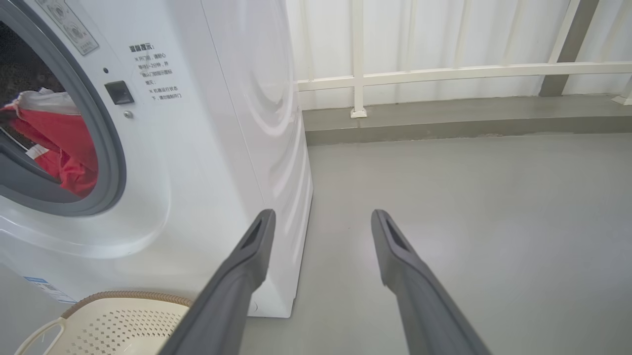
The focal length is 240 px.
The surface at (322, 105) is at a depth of 114 cm.
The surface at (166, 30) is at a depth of 17 cm.
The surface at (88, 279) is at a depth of 43 cm.
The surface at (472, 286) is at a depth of 49 cm.
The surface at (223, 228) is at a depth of 30 cm.
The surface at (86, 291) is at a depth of 47 cm.
